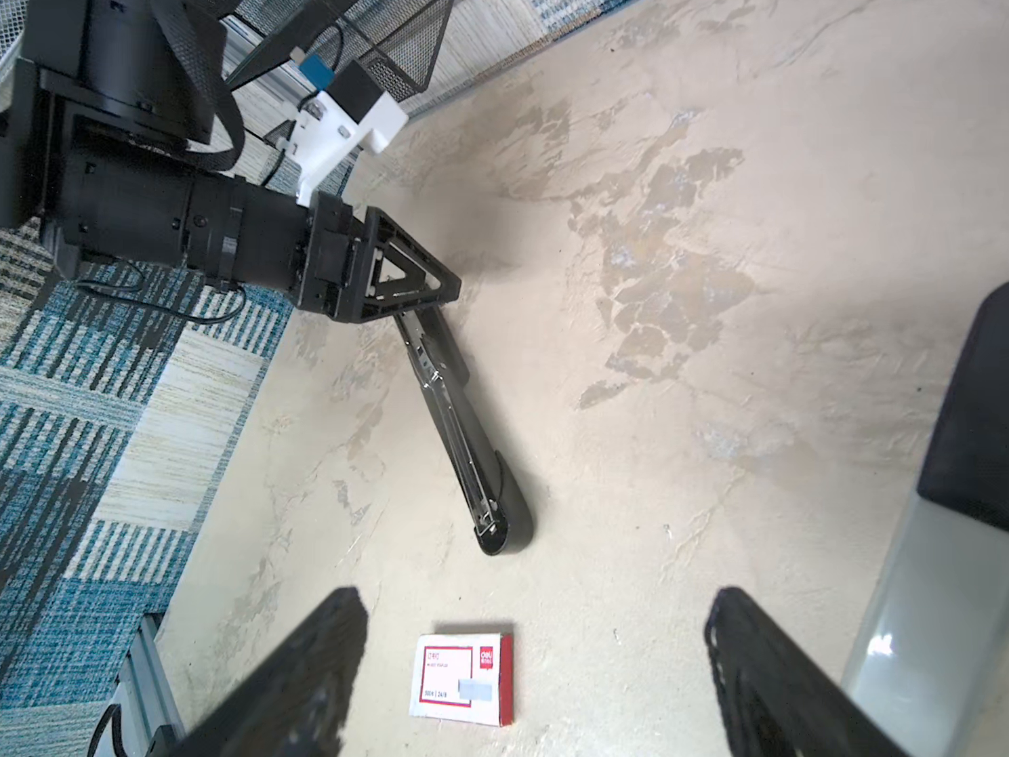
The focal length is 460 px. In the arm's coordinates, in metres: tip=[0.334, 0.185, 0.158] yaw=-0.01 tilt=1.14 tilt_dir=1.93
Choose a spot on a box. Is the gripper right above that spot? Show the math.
Box: at (460, 664)
Spot straight below the gripper: (743, 635)
Error right in the picture ≈ -0.157 m
Error up in the picture ≈ -0.010 m
Picture right, in the arm's axes = (cos(yaw), sin(yaw)) = (cos(-0.01), sin(-0.01)) = (1.000, -0.010)
Picture up, in the arm's axes = (-sin(yaw), cos(yaw)) = (0.010, 1.000)
Move = error right × picture right + error up × picture up = -0.157 × (1.000, -0.010) + (-0.010) × (0.010, 1.000) = (-0.157, -0.008) m
Goal = tip + move = (0.334, 0.185) + (-0.157, -0.008) = (0.177, 0.177) m
Length of the move = √((-0.157)² + (-0.008)²) = 0.157 m
Lined up (within 0.02 m)? 0.157 ≥ 0.02, so no
